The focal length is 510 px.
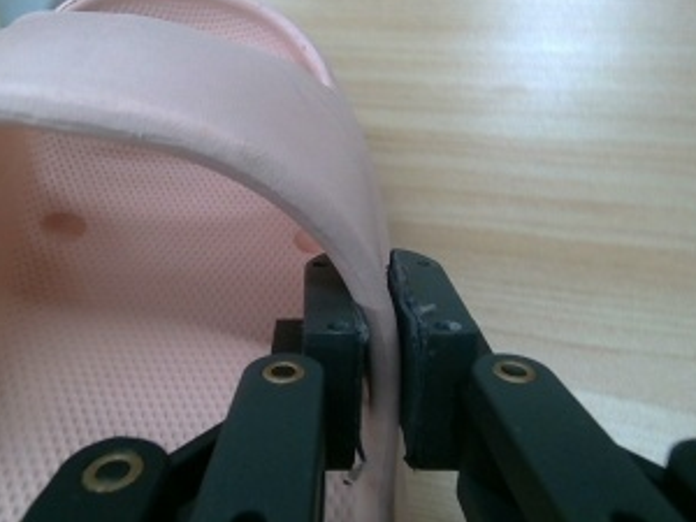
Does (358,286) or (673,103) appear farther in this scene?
(673,103)

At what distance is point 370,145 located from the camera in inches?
7.32

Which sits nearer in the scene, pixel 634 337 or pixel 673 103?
pixel 634 337

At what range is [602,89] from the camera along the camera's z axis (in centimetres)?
18.2

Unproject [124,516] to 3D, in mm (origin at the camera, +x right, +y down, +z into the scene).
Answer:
(-23, 26, 49)

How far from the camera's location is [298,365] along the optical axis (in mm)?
72

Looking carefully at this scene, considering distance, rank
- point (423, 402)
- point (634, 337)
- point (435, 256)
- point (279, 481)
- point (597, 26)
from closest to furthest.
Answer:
point (279, 481)
point (423, 402)
point (634, 337)
point (435, 256)
point (597, 26)

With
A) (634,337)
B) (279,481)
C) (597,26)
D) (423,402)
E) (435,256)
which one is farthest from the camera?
(597,26)

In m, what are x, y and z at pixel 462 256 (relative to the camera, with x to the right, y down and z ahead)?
(0.036, -0.001, 0.162)

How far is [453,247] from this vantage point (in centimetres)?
16.4

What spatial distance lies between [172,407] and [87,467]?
0.086 metres

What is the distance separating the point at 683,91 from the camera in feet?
0.578

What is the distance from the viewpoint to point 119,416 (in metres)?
0.135

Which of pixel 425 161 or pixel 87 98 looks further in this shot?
pixel 425 161

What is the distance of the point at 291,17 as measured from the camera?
22.6cm

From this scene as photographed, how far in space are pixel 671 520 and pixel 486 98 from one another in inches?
6.52

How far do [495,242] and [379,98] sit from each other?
0.246 feet

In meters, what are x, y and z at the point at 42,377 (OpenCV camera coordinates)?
(-0.090, 0.034, 0.144)

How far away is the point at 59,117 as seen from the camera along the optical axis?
0.227 feet

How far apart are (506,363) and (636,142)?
131 millimetres

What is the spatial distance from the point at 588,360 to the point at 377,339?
8.4 cm

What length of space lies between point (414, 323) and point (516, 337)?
0.260ft

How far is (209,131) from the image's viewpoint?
0.230 ft
